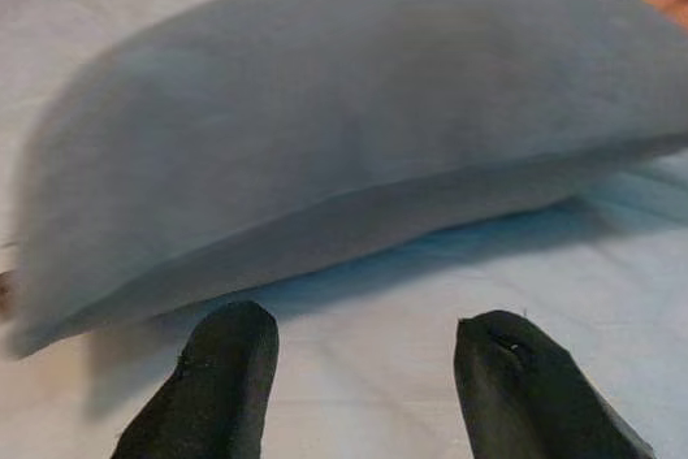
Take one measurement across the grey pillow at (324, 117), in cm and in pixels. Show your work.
Physical size ≈ 37.2 cm
Edge pixels: (14, 207), (665, 19)
Size in pixels = √((665 - 14)² + (207 - 19)²) = 678 px
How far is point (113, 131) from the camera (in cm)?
25.1
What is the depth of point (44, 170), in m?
0.255
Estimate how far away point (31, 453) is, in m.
0.303
